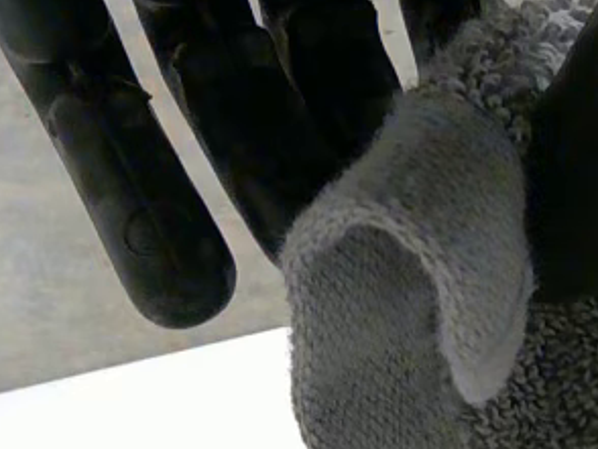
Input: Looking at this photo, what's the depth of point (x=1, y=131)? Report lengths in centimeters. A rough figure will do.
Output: ~51 centimeters
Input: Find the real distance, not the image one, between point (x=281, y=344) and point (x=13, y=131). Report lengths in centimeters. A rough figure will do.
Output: ~21 centimeters
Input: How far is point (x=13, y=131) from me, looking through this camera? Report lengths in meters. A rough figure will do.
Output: ~0.52 meters
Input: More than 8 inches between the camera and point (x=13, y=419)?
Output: Yes
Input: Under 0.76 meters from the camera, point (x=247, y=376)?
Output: Yes
